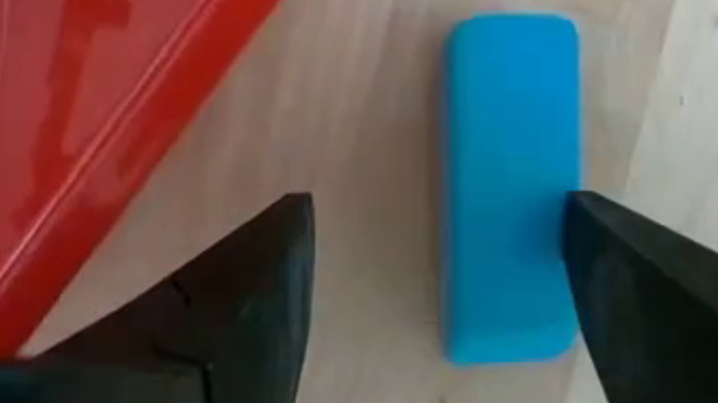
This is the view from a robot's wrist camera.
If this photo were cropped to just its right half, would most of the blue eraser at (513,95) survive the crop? yes
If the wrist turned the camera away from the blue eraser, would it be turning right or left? left
